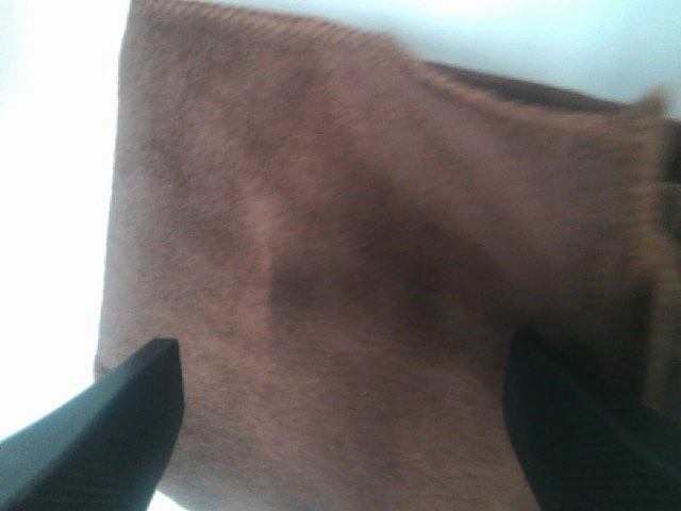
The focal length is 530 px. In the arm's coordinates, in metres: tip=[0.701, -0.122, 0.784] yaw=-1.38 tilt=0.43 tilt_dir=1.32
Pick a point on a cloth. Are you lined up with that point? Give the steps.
Cloth: pixel (346, 215)
Spot straight below the gripper: (367, 346)
Error right in the image ≈ -0.006 m
Error up in the image ≈ 0.034 m
Image right, in the arm's axes = (cos(yaw), sin(yaw)) = (cos(-1.38), sin(-1.38)) = (0.190, -0.982)
Image up, in the arm's axes = (-sin(yaw), cos(yaw)) = (0.982, 0.190)
Move = error right × image right + error up × image up = -0.006 × (0.190, -0.982) + 0.034 × (0.982, 0.190) = (0.032, 0.012) m
New position = tip + move = (0.701, -0.122) + (0.032, 0.012) = (0.733, -0.110) m
Distance to move = √(0.032² + 0.012²) = 0.034 m
Lined up (within 0.02 m)? 0.034 ≥ 0.02, so no
